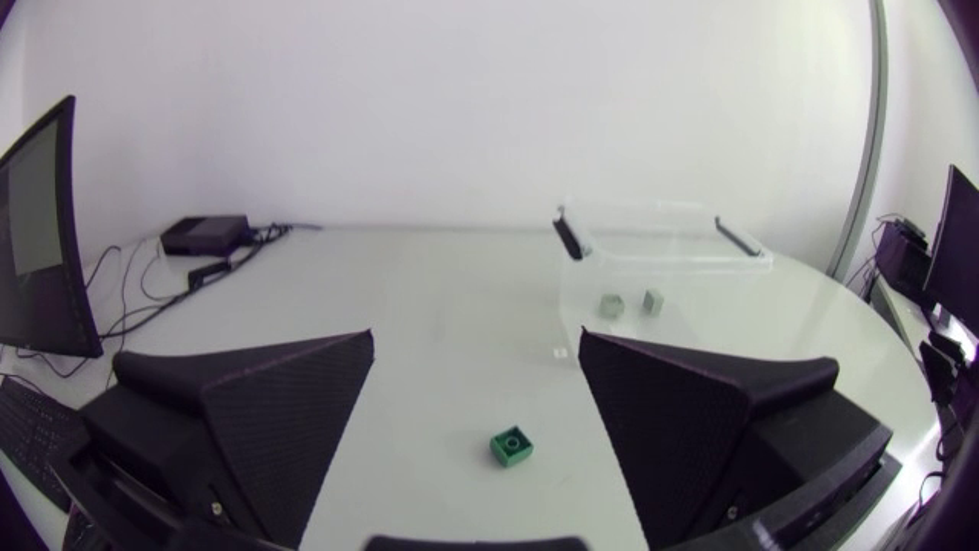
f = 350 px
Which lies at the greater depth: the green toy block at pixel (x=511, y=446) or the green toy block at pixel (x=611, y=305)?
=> the green toy block at pixel (x=611, y=305)
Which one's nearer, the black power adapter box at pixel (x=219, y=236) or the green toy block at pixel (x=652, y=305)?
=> the green toy block
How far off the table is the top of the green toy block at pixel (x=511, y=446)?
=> 2.4 cm
